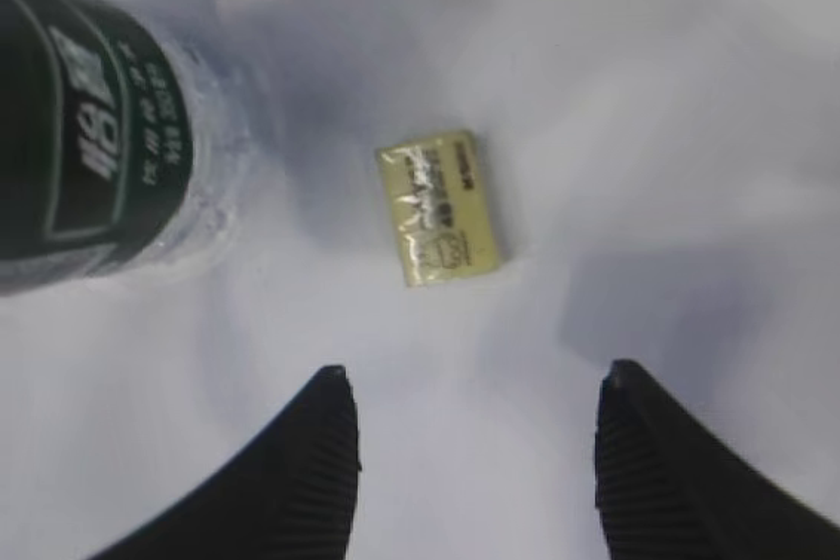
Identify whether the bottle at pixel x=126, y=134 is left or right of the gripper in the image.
left
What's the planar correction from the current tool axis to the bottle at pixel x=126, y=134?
6.0 cm left; 3.6 cm up
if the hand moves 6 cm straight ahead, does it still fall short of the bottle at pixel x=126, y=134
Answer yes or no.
no
